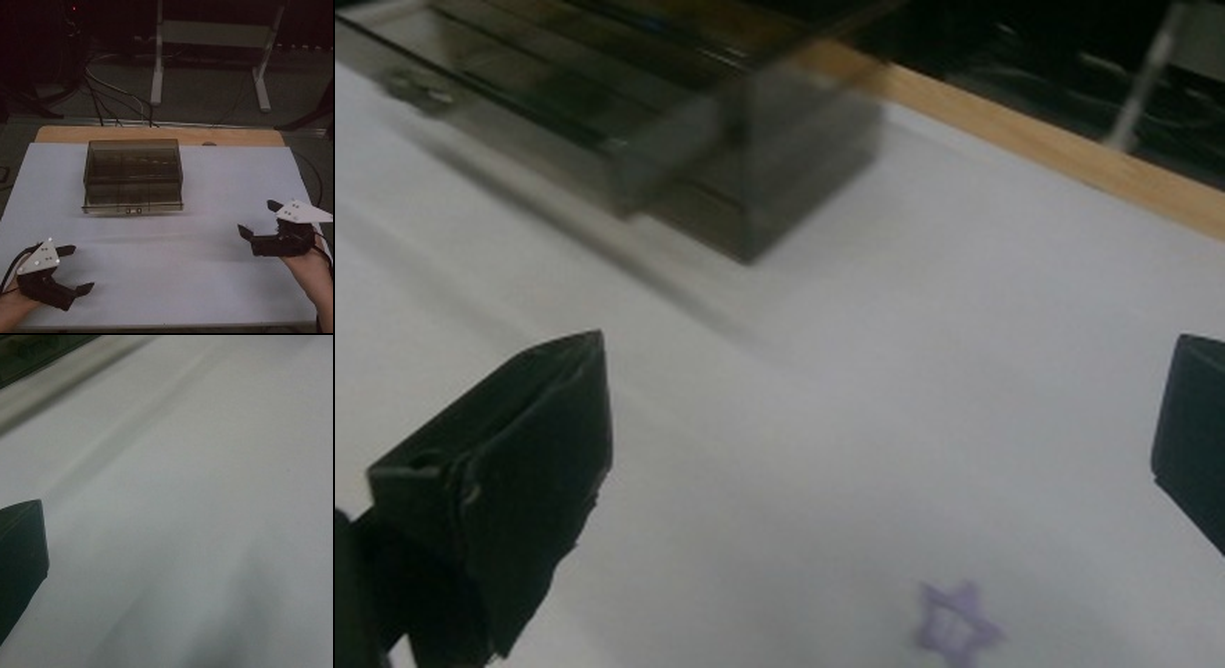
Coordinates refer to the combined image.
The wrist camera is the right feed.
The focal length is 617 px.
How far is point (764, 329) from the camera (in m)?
0.287
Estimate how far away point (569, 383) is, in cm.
7.7
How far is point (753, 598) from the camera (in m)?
0.206
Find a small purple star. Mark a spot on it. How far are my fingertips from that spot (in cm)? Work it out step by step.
Where the fingertips would meet: at (866, 375), depth ≈ 11.2 cm
Small purple star: at (954, 618), depth ≈ 20.6 cm
Ahead = object depth - fingertip depth = 20.6 - 11.2 = 9.4 cm
Right of the fingertips ≈ 3.7 cm
Down from the fingertips ≈ 8.9 cm
Distance = √(ahead² + right² + down²) = √(9.4² + 3.7² + 8.9²) = 13.5 cm
